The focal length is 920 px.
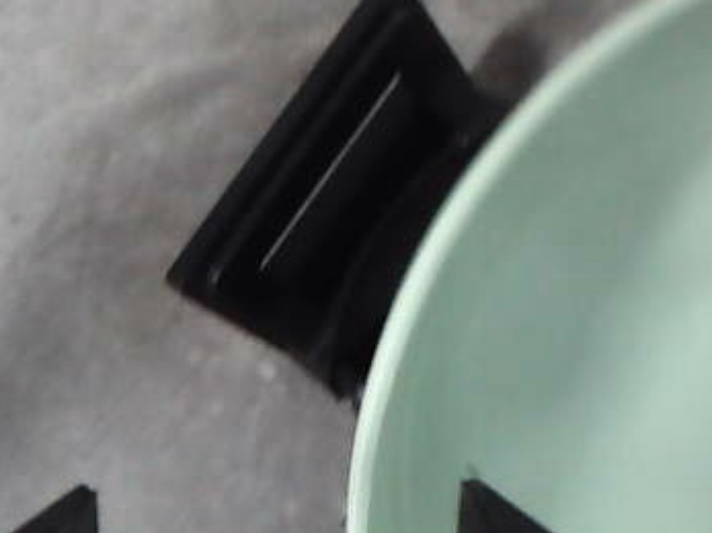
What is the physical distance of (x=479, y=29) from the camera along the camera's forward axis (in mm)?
358

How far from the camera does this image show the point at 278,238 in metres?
0.288

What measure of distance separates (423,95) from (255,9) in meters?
0.125

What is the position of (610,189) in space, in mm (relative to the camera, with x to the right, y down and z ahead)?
(51, -15, 192)

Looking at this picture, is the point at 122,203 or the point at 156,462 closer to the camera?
the point at 156,462

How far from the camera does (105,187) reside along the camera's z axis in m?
0.403

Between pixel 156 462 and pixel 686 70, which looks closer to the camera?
pixel 686 70

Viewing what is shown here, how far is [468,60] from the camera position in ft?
1.168

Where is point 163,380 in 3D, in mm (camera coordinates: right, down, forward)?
(-77, 46, 363)

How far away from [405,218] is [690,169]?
117 mm

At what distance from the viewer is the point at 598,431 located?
0.680ft

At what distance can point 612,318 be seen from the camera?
203 mm

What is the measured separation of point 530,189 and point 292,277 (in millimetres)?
135

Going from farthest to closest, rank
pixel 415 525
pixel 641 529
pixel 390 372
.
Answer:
1. pixel 641 529
2. pixel 415 525
3. pixel 390 372

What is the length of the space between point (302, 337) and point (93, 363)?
117mm

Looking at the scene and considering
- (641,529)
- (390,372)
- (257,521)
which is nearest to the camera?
(390,372)

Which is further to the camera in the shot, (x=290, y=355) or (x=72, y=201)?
(x=72, y=201)

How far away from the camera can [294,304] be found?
0.991 feet

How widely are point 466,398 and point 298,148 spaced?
0.119m

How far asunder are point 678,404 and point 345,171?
0.454 feet

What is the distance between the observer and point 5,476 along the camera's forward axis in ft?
1.236

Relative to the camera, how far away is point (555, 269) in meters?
0.191

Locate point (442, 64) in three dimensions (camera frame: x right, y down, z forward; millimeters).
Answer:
(27, -65, 305)
